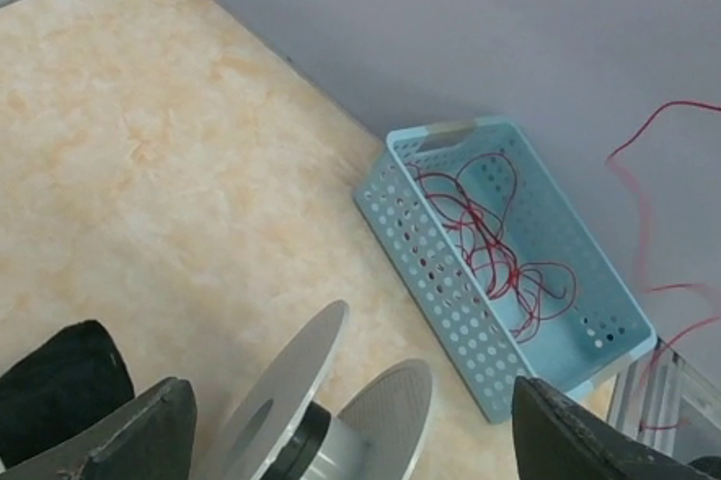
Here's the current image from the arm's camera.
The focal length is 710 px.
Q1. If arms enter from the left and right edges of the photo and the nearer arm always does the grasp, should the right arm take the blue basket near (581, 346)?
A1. yes

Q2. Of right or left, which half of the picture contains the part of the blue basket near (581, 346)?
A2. right

